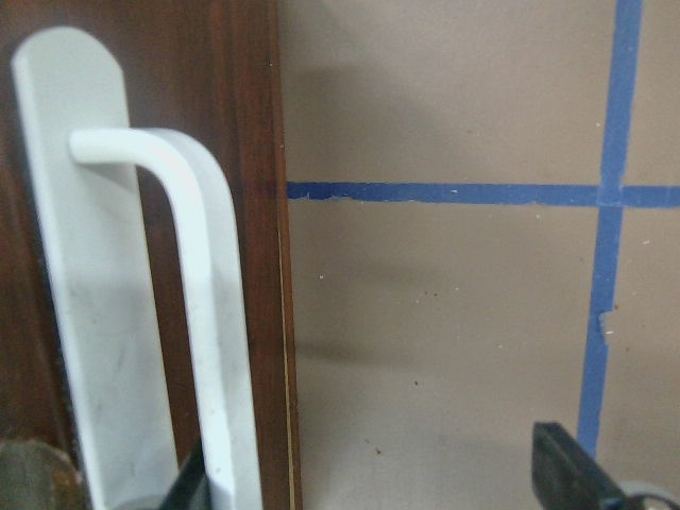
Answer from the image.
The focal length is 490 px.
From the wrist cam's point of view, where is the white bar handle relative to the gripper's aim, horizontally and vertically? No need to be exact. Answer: The offset is 2 in to the left and 3 in up.
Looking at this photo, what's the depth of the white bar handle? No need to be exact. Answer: The depth is 4 in.
